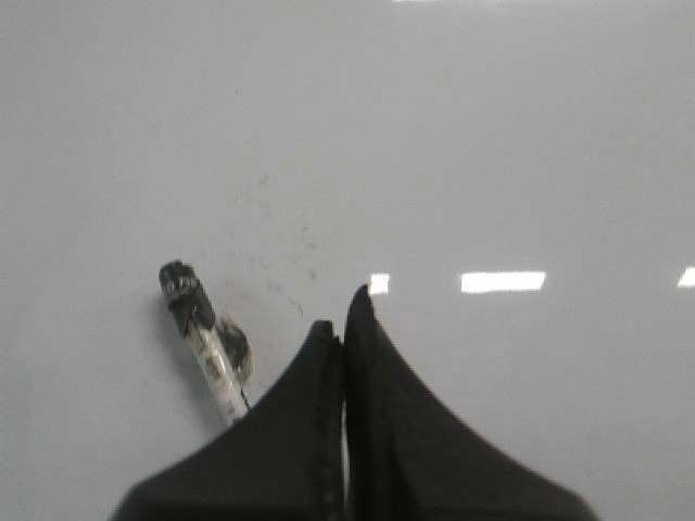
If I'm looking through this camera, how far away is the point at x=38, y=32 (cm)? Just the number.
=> 34.2
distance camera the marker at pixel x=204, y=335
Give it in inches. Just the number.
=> 11.6
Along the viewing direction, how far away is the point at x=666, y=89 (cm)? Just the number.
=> 35.4
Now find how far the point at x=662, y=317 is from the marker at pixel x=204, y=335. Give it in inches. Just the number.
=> 10.9
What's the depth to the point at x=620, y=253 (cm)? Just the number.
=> 33.8
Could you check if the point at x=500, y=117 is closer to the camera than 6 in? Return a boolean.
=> false
